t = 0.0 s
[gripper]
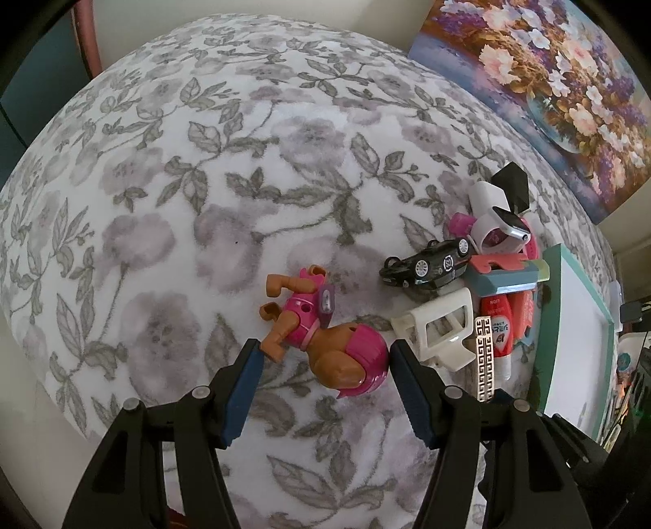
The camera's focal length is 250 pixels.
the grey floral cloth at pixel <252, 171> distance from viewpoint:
176 mm
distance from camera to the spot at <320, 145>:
196 mm
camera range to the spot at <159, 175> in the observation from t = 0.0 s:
161 mm
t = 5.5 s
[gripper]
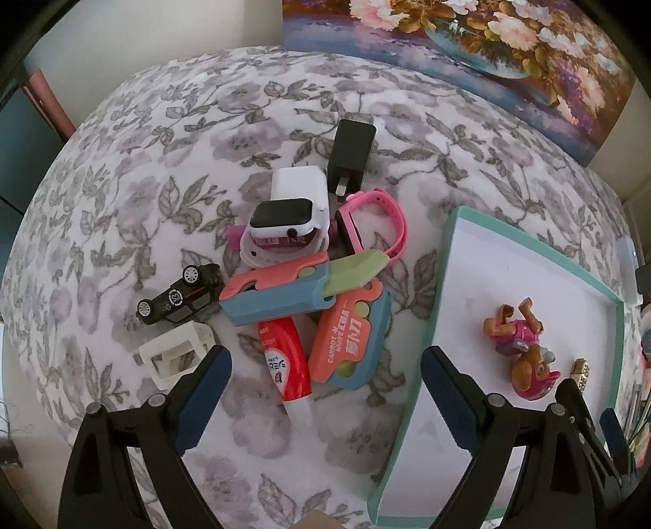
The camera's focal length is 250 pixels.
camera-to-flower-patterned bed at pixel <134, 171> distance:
215 mm
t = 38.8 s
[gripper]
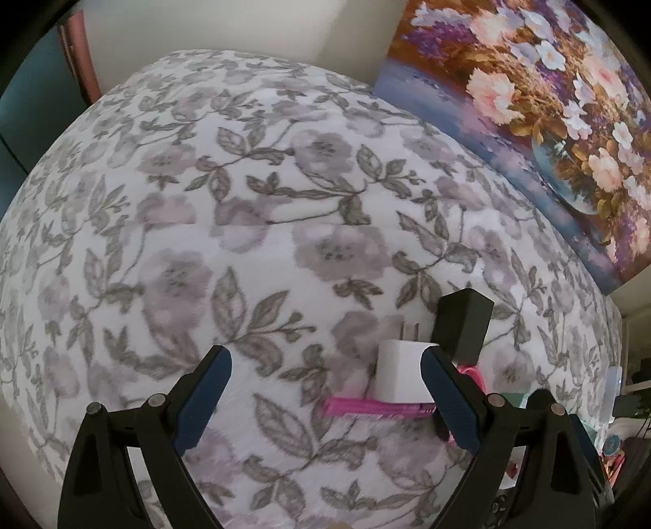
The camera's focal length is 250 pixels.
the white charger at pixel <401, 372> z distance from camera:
148 mm
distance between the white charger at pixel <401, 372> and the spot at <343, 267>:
91 mm
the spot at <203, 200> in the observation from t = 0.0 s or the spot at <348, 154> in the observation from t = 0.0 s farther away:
the spot at <348, 154> in the observation from t = 0.0 s
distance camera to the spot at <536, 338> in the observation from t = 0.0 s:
191 mm
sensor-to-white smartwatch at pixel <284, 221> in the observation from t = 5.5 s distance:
137 mm
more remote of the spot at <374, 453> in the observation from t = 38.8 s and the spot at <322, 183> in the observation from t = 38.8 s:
the spot at <322, 183> in the observation from t = 38.8 s
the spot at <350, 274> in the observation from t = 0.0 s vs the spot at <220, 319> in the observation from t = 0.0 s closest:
the spot at <220, 319> in the observation from t = 0.0 s
